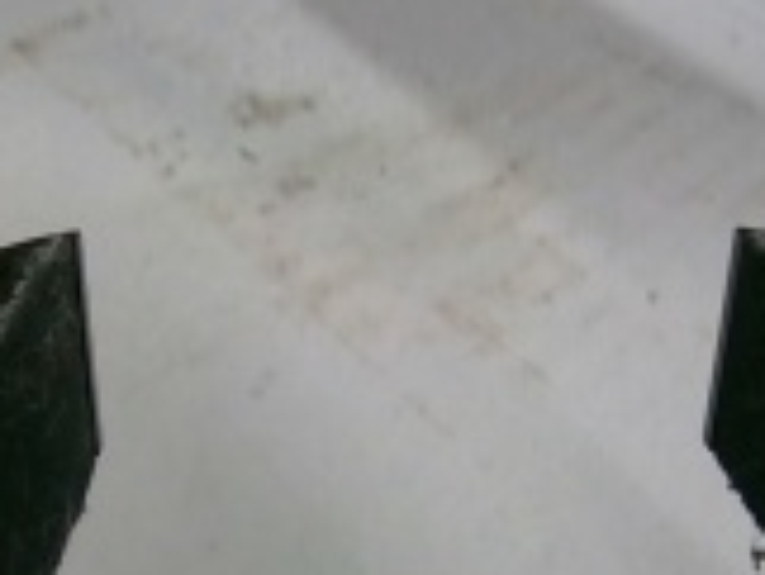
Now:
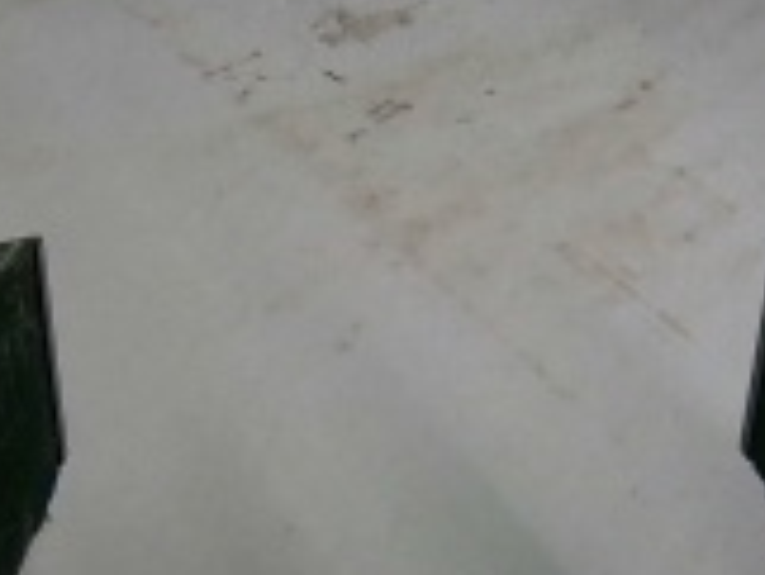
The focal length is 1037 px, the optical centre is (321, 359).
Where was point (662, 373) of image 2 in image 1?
[524, 411]
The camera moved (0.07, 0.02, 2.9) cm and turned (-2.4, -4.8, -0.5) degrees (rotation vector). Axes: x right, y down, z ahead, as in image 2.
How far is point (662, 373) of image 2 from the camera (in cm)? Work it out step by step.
In image 1: (524, 411)
Lens distortion: small
Without the rotation = (524, 411) rotated by (2.4, 4.8, 0.5) degrees = (615, 370)
Disparity in x = 615 - 662 = -47 px
Pixels from centre = 615 - 321 = 294 px
Depth = (focal length · move right - pixels from centre · move ahead) / disparity = (1037 · 0.07 - 294 · 2.9) / (-47) = (72.59 - 852.6) / (-47) = -780.01 / (-47) = 16.6 cm
